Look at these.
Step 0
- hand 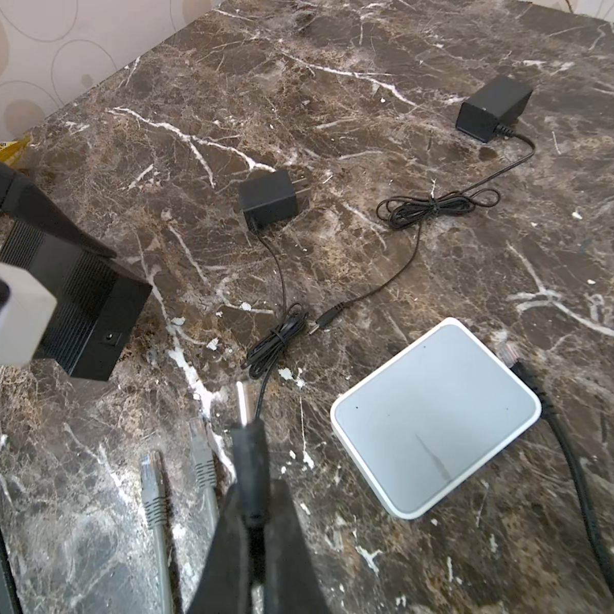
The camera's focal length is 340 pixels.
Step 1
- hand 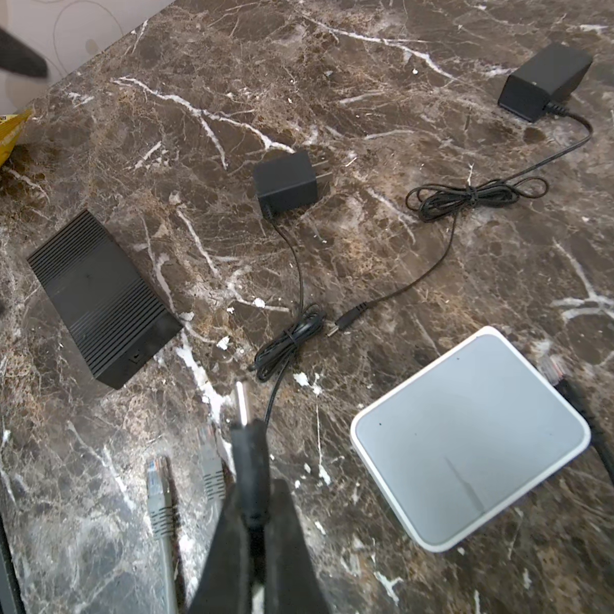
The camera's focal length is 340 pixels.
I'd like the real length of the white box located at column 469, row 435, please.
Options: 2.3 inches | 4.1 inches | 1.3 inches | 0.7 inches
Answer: 4.1 inches
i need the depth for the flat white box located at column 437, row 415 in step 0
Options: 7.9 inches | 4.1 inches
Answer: 7.9 inches
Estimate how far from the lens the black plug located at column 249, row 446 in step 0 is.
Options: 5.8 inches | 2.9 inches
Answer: 2.9 inches
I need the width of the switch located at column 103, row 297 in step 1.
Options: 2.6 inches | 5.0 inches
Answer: 2.6 inches
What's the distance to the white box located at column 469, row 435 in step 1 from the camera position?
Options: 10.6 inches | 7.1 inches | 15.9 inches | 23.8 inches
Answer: 7.1 inches
